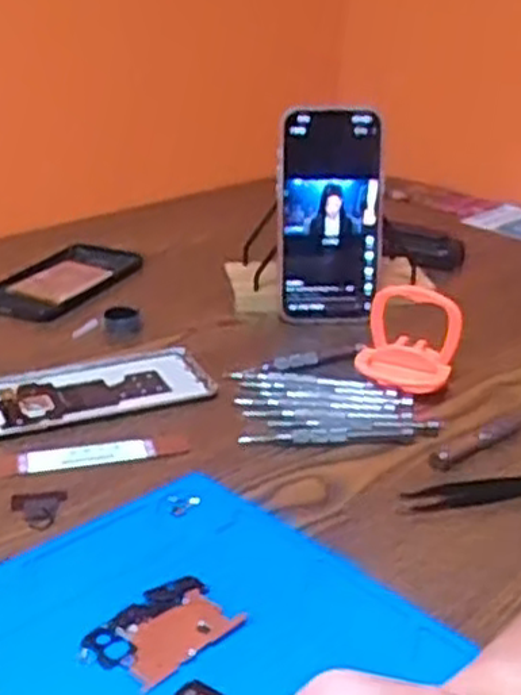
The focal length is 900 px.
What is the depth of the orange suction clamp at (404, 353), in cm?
61.6
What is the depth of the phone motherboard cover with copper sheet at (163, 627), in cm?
40.2
